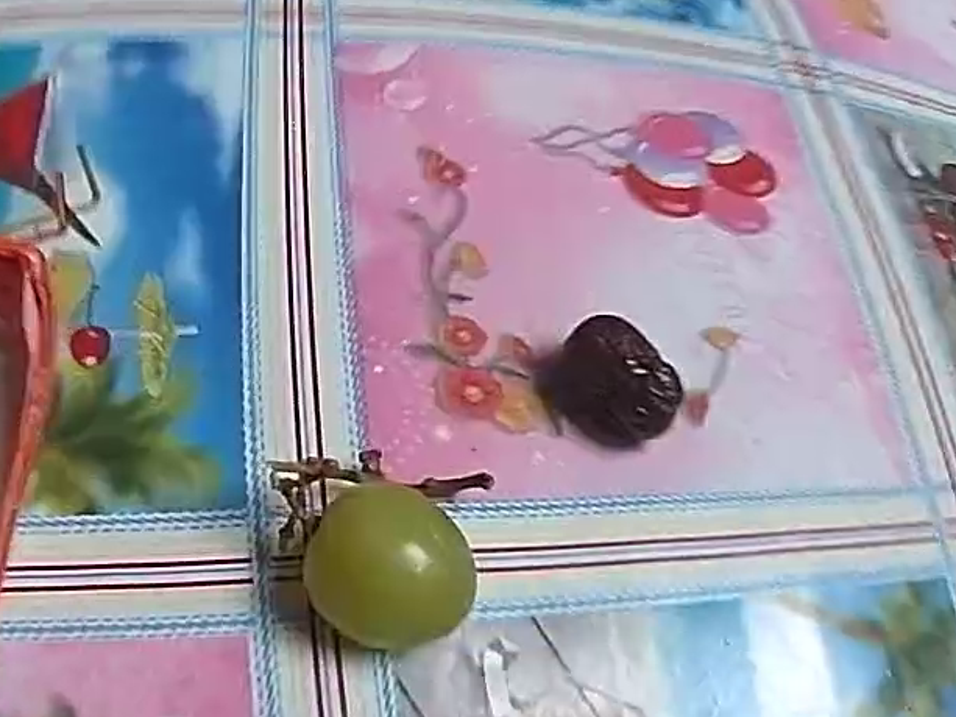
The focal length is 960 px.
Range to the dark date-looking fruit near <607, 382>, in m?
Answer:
Roughly 0.180 meters
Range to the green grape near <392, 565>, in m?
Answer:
Roughly 0.145 meters
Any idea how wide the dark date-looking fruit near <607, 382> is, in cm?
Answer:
Roughly 2.5 centimeters
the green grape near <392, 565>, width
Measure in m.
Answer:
Roughly 0.027 meters
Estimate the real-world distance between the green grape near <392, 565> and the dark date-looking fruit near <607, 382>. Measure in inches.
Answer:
Roughly 2.3 inches
